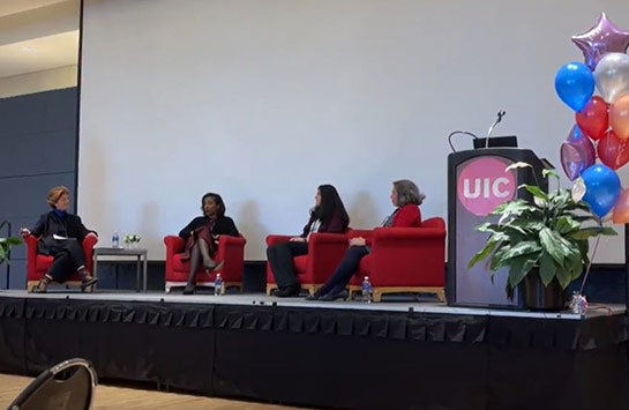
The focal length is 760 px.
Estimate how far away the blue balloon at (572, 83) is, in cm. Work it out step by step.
Opposite edges: (574, 61), (574, 111)
Physical size ≈ 25.3 cm
Apparent size = 111 - 61 = 50 px
Distance = focal length · physical size / apparent size = 760 · 25.3 / 50 = 384.6 cm
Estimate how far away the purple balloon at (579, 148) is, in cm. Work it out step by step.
Opposite edges: (568, 132), (594, 163)
Physical size ≈ 21.2 cm
Apparent size = √((594 - 568)² + (163 - 132)²) = 40 px
Distance = focal length · physical size / apparent size = 760 · 21.2 / 40 = 402.8 cm
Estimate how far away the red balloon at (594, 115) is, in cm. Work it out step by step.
Opposite edges: (606, 104), (581, 130)
Physical size ≈ 18.6 cm
Apparent size = √((606 - 581)² + (130 - 104)²) = 36 px
Distance = focal length · physical size / apparent size = 760 · 18.6 / 36 = 392.7 cm
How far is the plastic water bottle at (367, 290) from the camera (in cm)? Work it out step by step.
Opposite edges: (366, 275), (367, 302)
Physical size ≈ 17.8 cm
Apparent size = √((367 - 366)² + (302 - 275)²) = 27 px
Distance = focal length · physical size / apparent size = 760 · 17.8 / 27 = 501.0 cm
